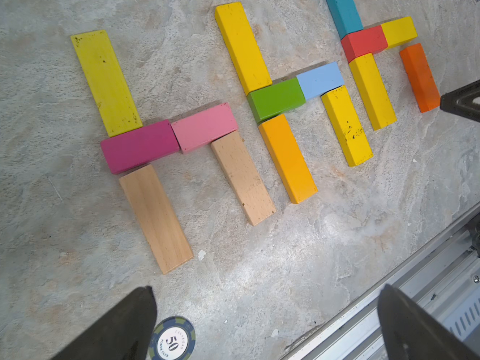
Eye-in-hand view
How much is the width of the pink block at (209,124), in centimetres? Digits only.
3.0

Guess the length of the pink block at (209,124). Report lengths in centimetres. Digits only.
6.0

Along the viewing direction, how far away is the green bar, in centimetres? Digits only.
27.0

